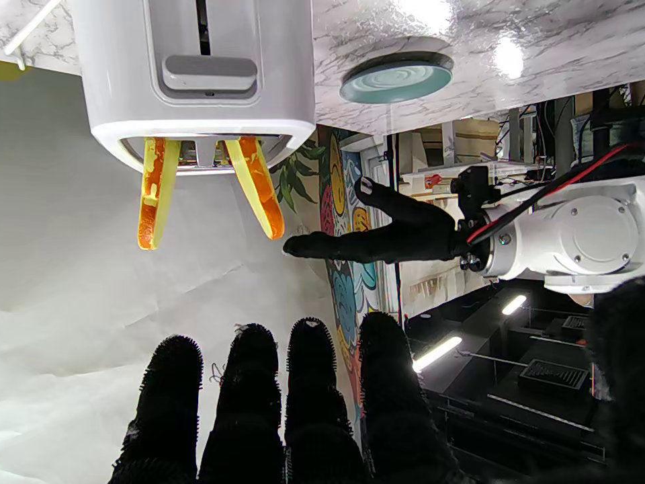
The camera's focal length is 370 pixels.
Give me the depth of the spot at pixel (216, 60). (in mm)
178 millimeters
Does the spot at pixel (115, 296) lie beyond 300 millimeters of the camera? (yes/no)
yes
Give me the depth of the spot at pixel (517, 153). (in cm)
283.7 centimeters
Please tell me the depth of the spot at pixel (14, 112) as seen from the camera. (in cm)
64.2 centimeters
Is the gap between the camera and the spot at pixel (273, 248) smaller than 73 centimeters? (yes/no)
no
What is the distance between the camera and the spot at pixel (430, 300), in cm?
320.8 centimeters
